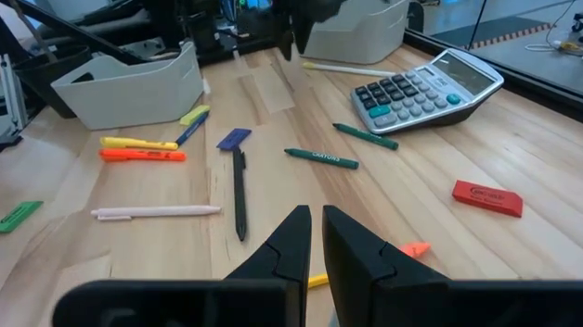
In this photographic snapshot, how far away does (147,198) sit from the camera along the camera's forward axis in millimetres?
326

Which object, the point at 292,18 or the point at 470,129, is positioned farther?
the point at 292,18

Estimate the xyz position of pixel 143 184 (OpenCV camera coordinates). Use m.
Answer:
(-0.172, 0.025, 0.348)

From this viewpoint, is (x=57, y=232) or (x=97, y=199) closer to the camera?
(x=57, y=232)

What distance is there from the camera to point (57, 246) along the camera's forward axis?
0.290 m

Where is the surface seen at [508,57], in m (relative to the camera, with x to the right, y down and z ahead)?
(1.860, -0.908, 2.548)

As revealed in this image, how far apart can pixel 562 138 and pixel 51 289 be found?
1.609ft

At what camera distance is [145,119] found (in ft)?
1.522

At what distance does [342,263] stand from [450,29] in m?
3.727

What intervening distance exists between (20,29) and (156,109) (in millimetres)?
394

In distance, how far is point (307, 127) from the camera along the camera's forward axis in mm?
387

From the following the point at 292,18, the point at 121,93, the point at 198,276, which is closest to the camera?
the point at 198,276

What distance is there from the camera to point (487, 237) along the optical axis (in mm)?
222

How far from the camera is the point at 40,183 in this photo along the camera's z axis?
1.272ft

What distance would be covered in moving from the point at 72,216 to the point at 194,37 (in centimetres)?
45.4

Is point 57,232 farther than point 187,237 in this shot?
Yes

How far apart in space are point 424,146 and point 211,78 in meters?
0.433

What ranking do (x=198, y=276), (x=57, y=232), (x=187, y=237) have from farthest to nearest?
(x=57, y=232)
(x=187, y=237)
(x=198, y=276)

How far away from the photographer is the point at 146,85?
0.425 metres

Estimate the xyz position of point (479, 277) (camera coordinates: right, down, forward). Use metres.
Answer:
(0.127, 0.077, 0.199)

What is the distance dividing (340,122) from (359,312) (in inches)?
12.79

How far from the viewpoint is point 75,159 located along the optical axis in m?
0.424

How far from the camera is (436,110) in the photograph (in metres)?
0.330
